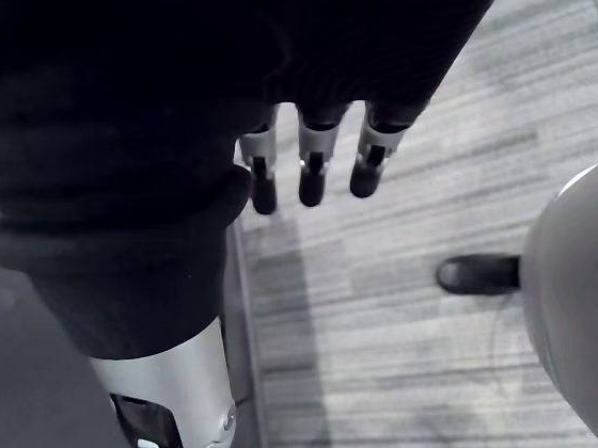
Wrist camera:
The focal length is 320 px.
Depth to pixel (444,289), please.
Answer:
around 20.7 inches
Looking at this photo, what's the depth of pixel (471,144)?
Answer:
around 21.8 inches
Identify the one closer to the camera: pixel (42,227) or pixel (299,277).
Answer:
pixel (42,227)
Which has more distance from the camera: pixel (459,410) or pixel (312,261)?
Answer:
pixel (312,261)
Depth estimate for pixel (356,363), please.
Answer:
around 21.8 inches
